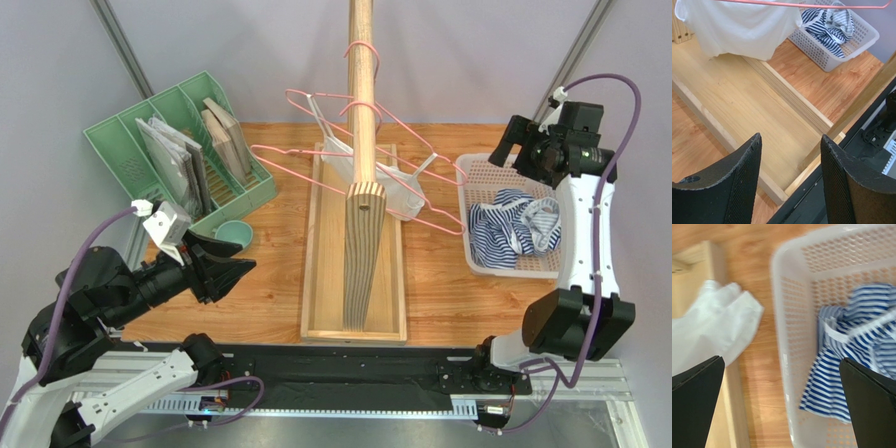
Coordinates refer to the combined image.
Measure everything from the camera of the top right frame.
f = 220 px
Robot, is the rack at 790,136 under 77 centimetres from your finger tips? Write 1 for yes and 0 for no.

1

